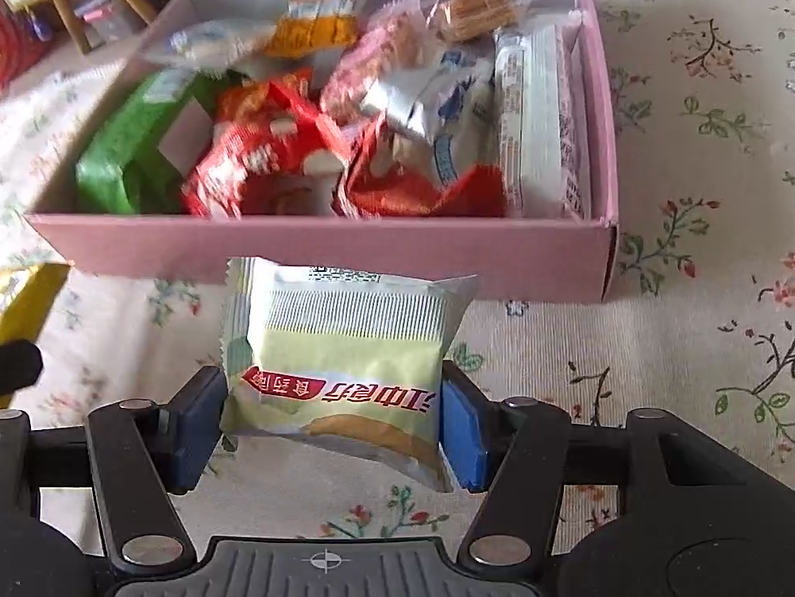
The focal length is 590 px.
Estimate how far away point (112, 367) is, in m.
0.245
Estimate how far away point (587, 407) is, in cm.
17.4
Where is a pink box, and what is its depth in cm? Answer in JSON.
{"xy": [546, 261], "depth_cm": 18.4}
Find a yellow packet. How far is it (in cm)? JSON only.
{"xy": [7, 308], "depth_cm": 20.3}
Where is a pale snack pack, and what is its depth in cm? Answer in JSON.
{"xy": [329, 358], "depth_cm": 13.5}
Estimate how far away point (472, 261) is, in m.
0.193
